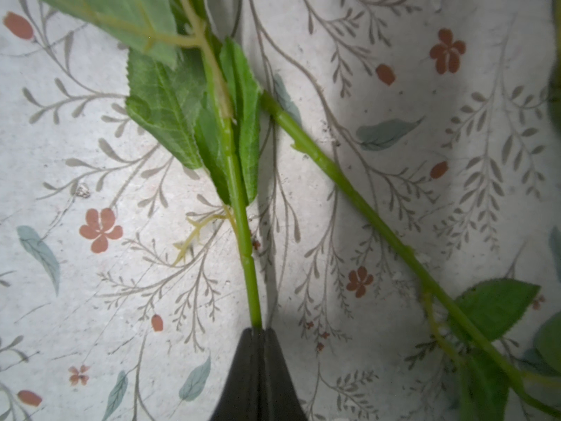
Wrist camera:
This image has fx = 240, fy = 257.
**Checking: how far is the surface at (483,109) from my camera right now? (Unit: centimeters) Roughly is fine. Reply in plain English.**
The distance from the camera to the surface at (483,109) is 12 centimeters.

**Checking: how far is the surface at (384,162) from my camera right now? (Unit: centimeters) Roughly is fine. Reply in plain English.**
The distance from the camera to the surface at (384,162) is 11 centimeters.

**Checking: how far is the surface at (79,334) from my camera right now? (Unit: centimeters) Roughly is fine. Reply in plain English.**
The distance from the camera to the surface at (79,334) is 10 centimeters.

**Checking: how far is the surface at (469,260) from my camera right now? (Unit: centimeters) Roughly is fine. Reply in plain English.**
The distance from the camera to the surface at (469,260) is 13 centimeters.

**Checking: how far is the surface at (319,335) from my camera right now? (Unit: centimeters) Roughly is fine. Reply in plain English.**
The distance from the camera to the surface at (319,335) is 12 centimeters.

